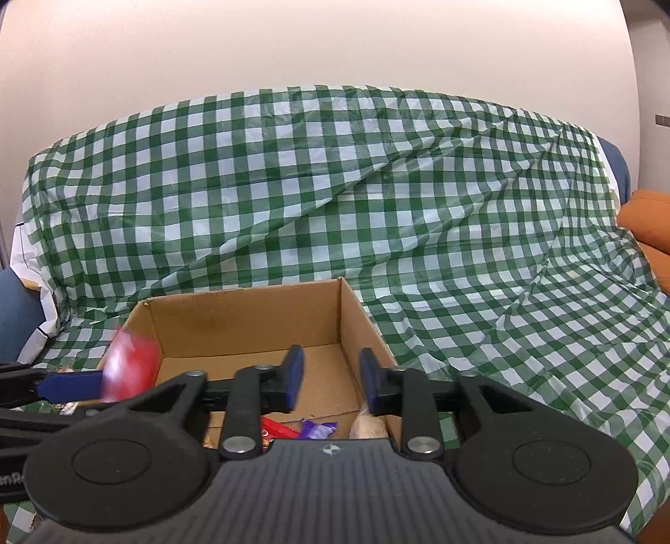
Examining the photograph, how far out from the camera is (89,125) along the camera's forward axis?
1.864ft

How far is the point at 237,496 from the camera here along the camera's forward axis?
0.04 metres

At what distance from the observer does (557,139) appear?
2.321 feet

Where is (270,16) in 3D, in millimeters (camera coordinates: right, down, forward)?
(-154, -669, 567)

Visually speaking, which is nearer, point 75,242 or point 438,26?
point 75,242

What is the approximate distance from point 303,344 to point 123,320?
1.257 ft

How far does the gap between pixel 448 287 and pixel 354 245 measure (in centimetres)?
22.5

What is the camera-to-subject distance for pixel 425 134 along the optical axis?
2.043 ft

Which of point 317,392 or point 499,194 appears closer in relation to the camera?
point 317,392

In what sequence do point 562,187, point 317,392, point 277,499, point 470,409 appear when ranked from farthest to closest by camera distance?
point 562,187, point 317,392, point 470,409, point 277,499

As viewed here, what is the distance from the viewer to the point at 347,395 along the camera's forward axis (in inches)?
14.11

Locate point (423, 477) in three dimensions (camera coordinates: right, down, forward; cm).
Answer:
(1.7, 3.6, 4.7)

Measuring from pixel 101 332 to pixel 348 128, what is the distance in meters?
0.66

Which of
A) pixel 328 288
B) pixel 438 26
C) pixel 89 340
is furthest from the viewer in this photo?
pixel 438 26

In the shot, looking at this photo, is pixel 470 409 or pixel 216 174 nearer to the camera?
pixel 470 409

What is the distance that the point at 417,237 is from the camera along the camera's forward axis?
2.099ft

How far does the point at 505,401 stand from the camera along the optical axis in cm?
7.1

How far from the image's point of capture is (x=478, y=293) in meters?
0.62

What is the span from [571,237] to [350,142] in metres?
0.71

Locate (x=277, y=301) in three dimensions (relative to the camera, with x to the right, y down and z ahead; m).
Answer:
(-0.072, 0.028, 0.408)

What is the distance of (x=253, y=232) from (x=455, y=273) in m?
0.44

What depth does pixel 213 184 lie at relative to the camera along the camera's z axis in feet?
1.89

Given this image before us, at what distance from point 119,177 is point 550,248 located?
3.525ft
